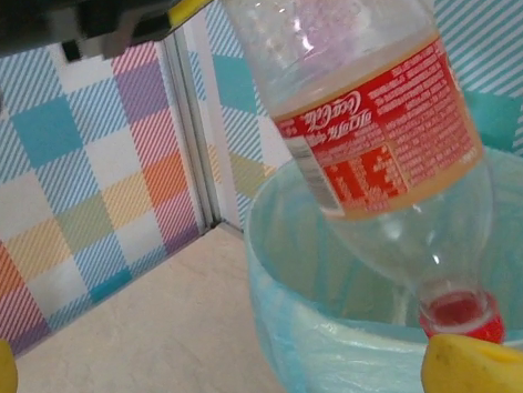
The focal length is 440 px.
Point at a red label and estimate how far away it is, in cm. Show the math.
Location: (395, 139)
Edge pixels: (320, 173), (463, 103)
Apparent size = √((463 - 320)² + (173 - 103)²) = 159 px
True size ≈ 5.1 cm
Distance from the camera = focal length · true size / apparent size = 440 · 5.1 / 159 = 14.1 cm
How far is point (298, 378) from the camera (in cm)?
30.7
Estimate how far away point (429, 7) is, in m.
0.412
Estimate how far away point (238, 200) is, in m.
0.838
